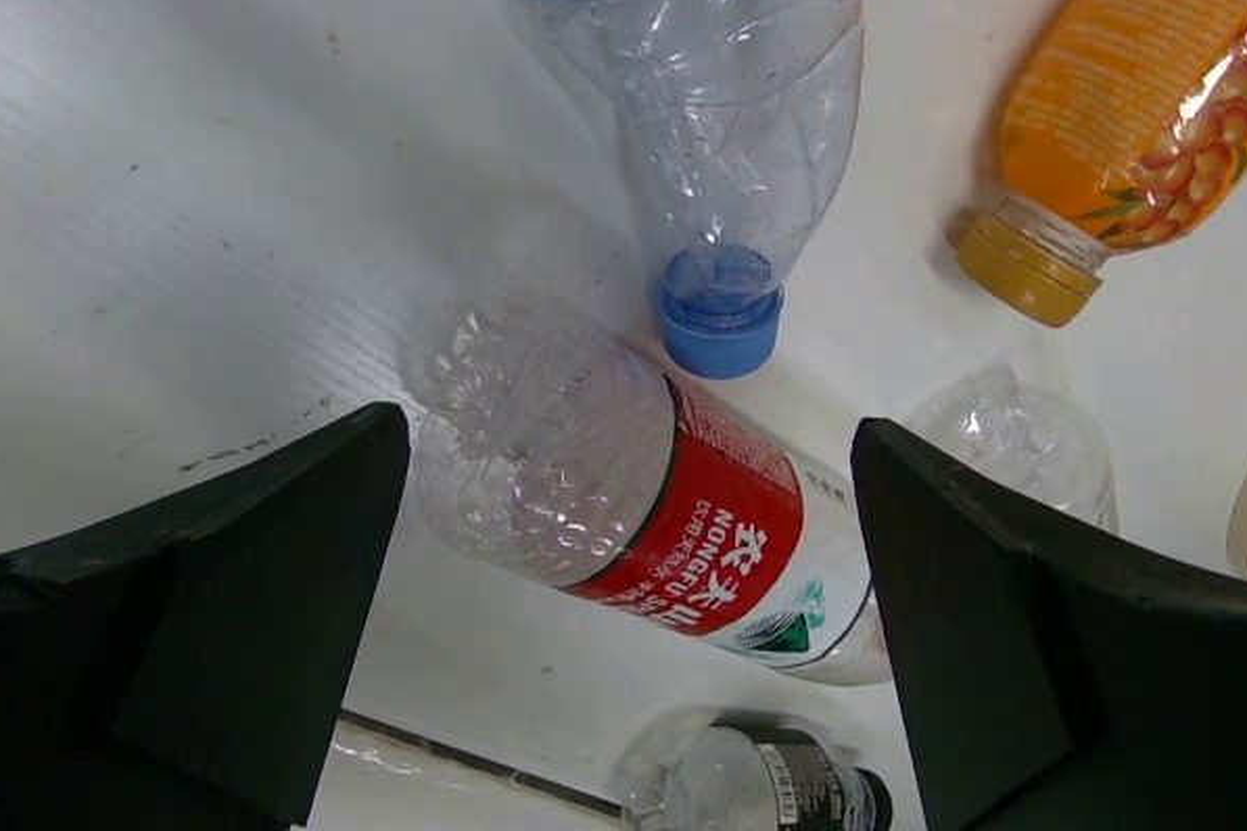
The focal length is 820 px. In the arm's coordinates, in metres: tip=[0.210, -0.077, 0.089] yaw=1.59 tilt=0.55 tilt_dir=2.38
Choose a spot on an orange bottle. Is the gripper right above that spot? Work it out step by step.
Orange bottle: pixel (1166, 78)
Spot straight below the gripper: (514, 262)
Gap right in the image ≈ 0.156 m
Gap up in the image ≈ 0.046 m
Image right, in the arm's axes = (cos(yaw), sin(yaw)) = (cos(1.59), sin(1.59)) = (-0.019, 1.000)
Image up, in the arm's axes = (-sin(yaw), cos(yaw)) = (-1.000, -0.019)
Move = gap right × image right + gap up × image up = 0.156 × (-0.019, 1.000) + 0.046 × (-1.000, -0.019) = (-0.049, 0.155) m
Target = tip + move = (0.210, -0.077) + (-0.049, 0.155) = (0.161, 0.078) m
Distance to move = √((-0.049)² + 0.155²) = 0.163 m
Lined up (within 0.02 m)? 0.163 ≥ 0.02, so no
